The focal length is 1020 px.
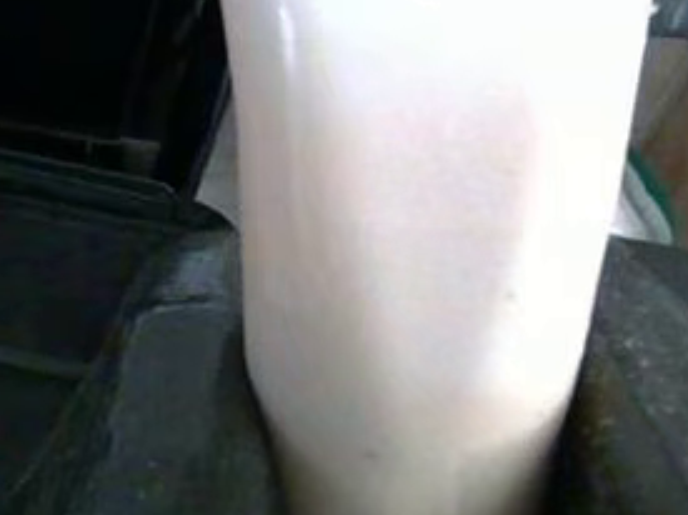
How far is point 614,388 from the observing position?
6.4 cm

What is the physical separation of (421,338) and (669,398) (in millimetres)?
15

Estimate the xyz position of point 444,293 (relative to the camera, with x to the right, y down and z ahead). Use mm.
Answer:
(6, 2, 58)

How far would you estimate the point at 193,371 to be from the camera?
0.063 metres

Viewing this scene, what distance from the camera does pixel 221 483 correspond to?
0.190ft

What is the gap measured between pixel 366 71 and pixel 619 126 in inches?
0.64

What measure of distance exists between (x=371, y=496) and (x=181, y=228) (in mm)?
812

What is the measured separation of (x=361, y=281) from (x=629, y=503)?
0.065 feet

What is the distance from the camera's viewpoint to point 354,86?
55 mm

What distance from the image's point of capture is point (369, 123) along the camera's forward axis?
0.181 feet

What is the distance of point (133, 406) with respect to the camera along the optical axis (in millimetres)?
60

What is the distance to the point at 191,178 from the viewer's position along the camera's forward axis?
3.108 feet

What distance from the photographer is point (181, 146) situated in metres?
0.930

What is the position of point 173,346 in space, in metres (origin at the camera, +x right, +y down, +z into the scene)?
(-0.011, 0.006, 0.065)

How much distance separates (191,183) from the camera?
0.952 metres

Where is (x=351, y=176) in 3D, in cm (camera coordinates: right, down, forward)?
(0.0, -0.5, 5.6)
